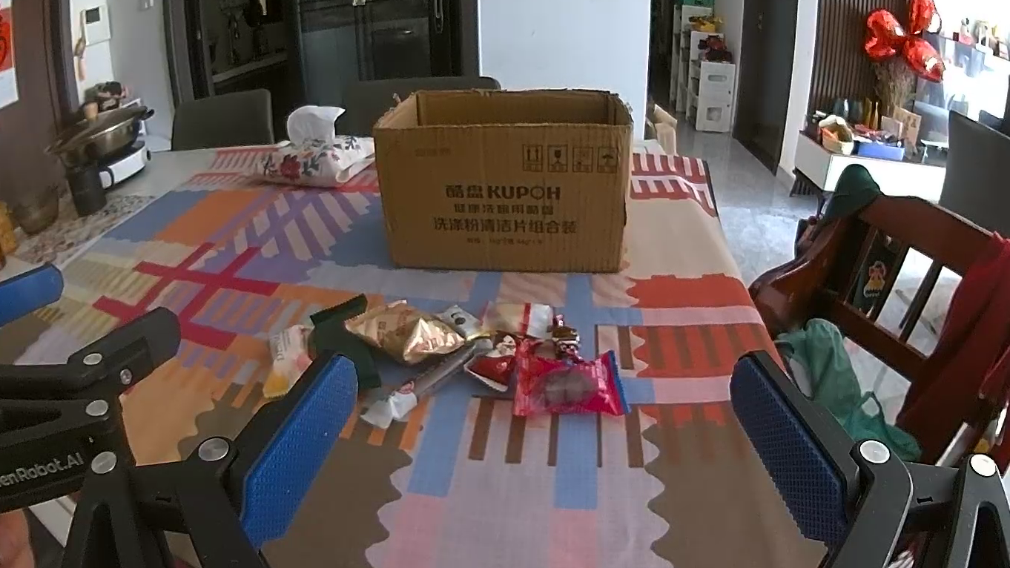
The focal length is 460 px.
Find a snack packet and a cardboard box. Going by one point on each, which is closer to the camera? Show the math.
Snack packet: at (407, 333), depth ≈ 31.3 cm
Cardboard box: at (489, 179), depth ≈ 40.1 cm
Comparison: 31.3 < 40.1
Answer: snack packet
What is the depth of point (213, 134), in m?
0.981
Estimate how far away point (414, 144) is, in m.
0.388
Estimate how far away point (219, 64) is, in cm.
235.5
